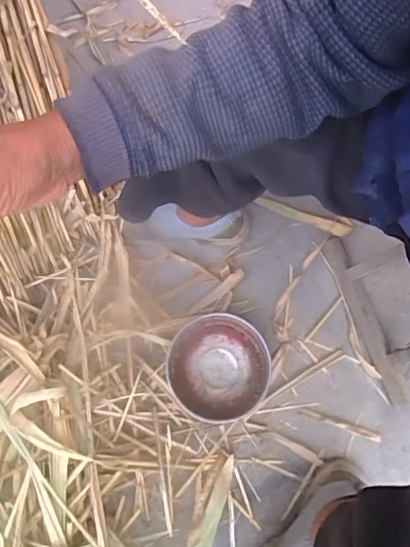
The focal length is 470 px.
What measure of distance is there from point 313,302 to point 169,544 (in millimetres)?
440

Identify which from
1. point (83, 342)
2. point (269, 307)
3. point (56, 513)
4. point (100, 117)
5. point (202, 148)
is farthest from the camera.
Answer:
point (269, 307)

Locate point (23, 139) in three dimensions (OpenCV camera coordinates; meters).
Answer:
(-0.115, -0.087, 0.284)

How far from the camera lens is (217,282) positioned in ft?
2.799

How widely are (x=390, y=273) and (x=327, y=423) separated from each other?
0.941 feet

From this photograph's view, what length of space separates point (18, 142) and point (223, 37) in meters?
0.165

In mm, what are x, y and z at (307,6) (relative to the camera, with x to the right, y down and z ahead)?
(72, -190, 308)

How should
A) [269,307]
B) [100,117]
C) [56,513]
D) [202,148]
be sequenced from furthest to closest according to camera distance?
[269,307]
[56,513]
[202,148]
[100,117]

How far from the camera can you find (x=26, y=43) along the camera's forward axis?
0.638 metres

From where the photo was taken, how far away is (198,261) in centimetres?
88.1

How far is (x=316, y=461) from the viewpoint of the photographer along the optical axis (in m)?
0.796

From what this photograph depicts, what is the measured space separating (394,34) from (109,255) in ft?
2.060

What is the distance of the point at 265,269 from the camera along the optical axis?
34.55 inches

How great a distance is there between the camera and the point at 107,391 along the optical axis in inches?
30.14

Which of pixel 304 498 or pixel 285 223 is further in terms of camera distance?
pixel 285 223

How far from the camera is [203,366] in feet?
2.656

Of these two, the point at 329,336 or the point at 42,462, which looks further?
the point at 329,336

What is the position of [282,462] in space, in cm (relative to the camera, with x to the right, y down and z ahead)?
(12.3, 29.2, 79.4)

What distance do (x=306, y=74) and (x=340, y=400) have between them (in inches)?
24.37

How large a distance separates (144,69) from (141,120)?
0.041 m

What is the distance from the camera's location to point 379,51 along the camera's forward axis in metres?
0.312

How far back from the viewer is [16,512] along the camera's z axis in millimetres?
640

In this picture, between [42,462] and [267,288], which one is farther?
[267,288]
